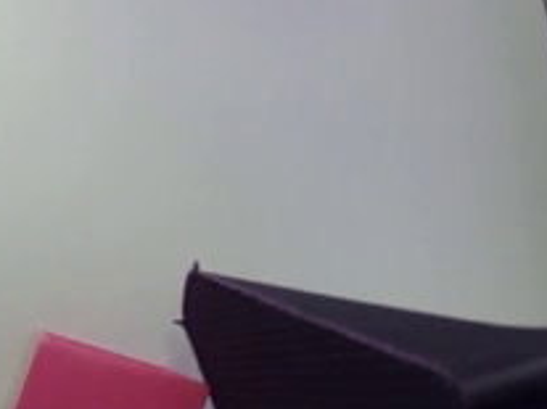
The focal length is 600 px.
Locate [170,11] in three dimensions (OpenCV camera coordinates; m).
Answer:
(-0.025, -0.048, 0.145)

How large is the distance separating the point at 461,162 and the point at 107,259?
108mm

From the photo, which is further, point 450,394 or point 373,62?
point 373,62

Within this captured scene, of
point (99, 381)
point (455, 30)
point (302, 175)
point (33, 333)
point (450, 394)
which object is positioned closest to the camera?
point (450, 394)

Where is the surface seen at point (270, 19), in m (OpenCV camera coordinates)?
(0.001, -0.048, 0.156)

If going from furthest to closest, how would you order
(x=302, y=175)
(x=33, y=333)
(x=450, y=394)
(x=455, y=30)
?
(x=455, y=30) → (x=302, y=175) → (x=33, y=333) → (x=450, y=394)

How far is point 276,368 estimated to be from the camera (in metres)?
0.090

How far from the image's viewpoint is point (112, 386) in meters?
0.096

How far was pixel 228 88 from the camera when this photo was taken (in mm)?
147

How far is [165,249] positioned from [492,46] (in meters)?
0.132

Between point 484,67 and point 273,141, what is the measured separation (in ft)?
0.284

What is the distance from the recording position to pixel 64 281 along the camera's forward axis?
0.405 ft

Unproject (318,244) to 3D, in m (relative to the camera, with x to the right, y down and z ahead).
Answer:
(0.012, 0.010, 0.151)

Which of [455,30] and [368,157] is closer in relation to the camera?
[368,157]

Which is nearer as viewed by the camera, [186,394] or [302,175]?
[186,394]

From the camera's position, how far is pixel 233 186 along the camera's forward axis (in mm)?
144

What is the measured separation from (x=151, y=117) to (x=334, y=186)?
50mm

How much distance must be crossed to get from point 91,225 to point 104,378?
0.140 ft

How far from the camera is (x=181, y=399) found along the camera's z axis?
0.101 m

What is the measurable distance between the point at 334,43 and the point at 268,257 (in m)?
0.062

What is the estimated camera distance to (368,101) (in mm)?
165

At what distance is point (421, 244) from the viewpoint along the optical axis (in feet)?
0.542

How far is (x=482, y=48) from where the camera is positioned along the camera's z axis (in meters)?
0.190
